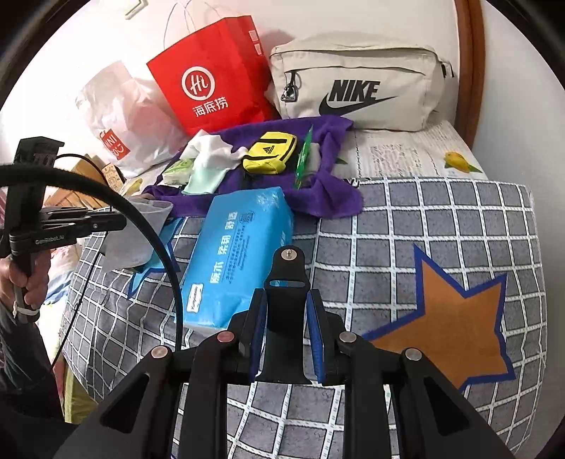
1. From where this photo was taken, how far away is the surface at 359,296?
Approx. 196 mm.
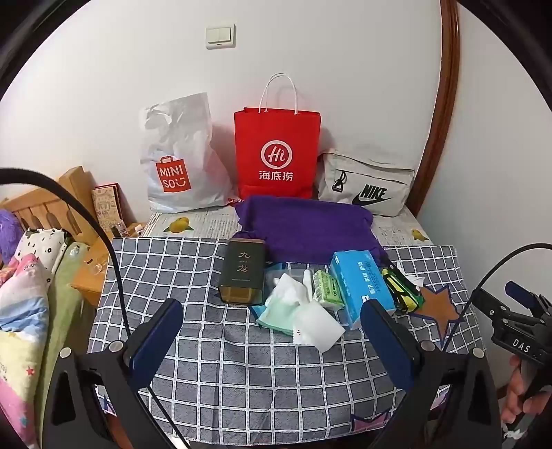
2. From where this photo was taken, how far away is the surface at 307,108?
Approx. 572 mm.
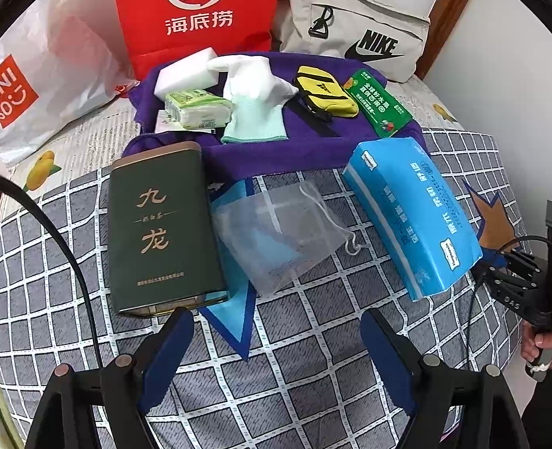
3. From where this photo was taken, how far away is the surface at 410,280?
Approx. 198 mm.
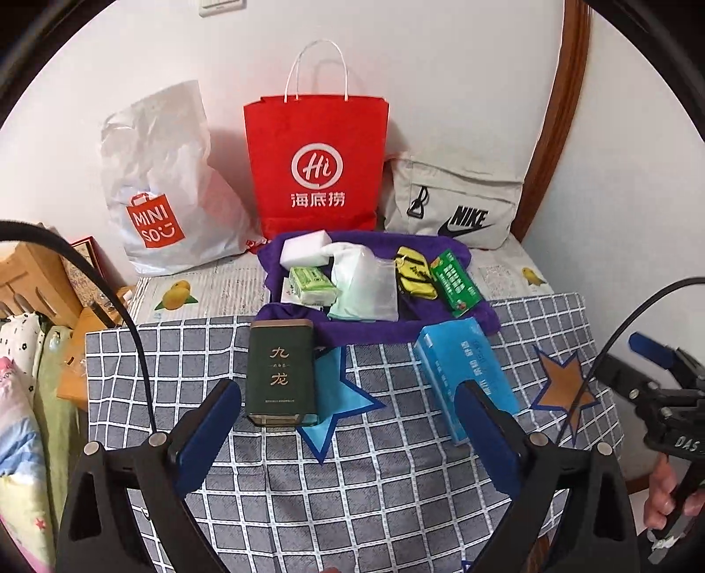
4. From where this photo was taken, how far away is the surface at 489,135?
Approx. 509 mm.
